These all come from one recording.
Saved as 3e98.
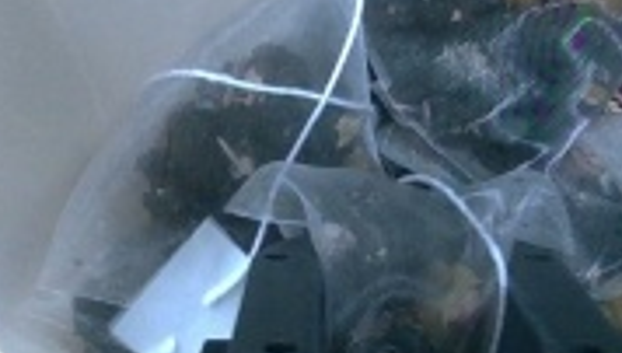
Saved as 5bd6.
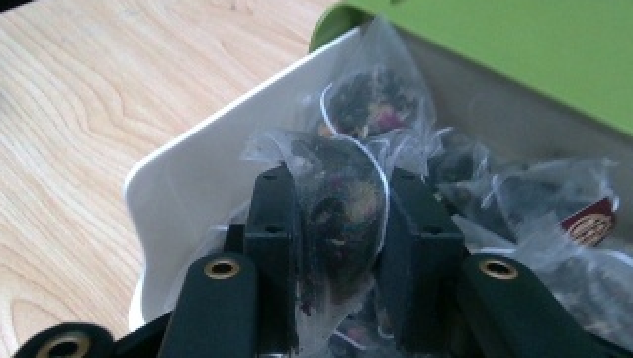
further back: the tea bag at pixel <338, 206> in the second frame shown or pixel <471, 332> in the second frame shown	The tea bag at pixel <338, 206> in the second frame shown.
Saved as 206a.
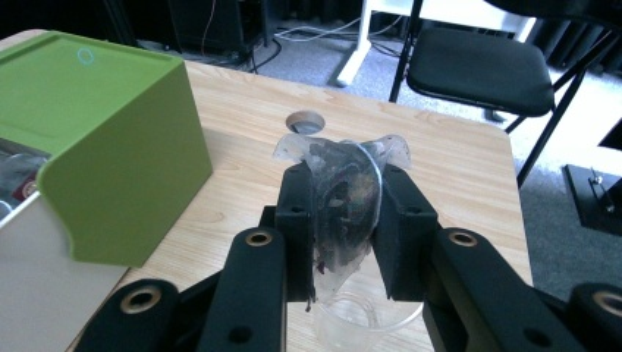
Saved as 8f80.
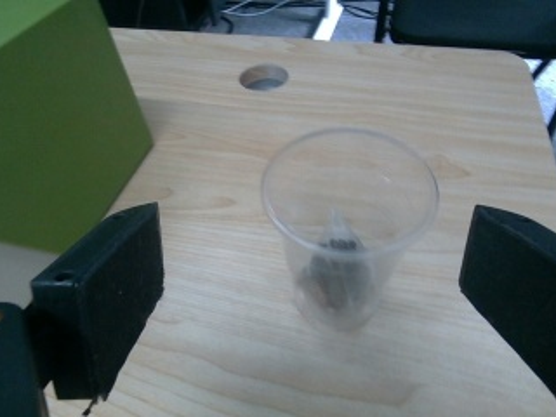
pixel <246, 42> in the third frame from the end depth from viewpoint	0.37 meters.
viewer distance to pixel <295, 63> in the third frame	1.75 meters.
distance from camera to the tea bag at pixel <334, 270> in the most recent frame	0.14 meters.
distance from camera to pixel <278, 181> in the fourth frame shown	0.16 meters.
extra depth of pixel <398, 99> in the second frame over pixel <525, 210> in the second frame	0.02 meters.
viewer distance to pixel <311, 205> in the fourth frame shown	0.18 meters.
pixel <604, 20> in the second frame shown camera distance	0.18 meters.
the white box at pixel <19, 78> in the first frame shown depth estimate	0.10 meters.
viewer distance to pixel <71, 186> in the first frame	0.12 meters.
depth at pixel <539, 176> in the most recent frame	0.27 meters.
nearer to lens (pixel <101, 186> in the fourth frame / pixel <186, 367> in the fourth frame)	Pixel <186, 367> in the fourth frame.
